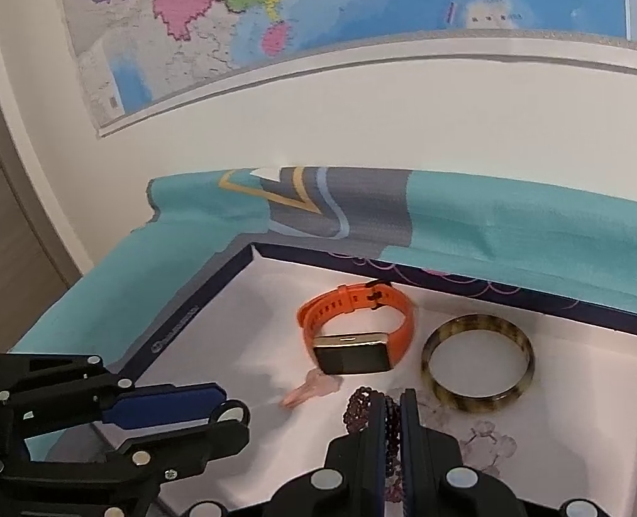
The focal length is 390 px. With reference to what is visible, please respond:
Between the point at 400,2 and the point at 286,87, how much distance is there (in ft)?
0.454

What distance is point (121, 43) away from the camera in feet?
1.455

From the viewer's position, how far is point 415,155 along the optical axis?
0.299m

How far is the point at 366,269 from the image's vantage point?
0.811 ft

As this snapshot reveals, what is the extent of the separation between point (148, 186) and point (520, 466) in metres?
0.601

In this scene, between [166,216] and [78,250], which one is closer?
[166,216]

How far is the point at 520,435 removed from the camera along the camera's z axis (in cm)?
14.7

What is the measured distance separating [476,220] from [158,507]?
28.9cm

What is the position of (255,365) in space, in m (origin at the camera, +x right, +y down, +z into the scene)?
(-0.041, 0.067, 0.236)

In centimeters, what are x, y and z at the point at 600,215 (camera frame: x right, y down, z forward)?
(18.7, -3.6, 20.9)

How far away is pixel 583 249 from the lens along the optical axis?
223 mm

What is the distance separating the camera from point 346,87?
30.1cm

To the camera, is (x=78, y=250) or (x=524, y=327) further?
(x=78, y=250)

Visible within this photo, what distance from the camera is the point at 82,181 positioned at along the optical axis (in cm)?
85.2

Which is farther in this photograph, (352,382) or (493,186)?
(493,186)

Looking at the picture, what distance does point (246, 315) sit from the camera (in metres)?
0.281

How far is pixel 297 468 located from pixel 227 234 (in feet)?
0.969
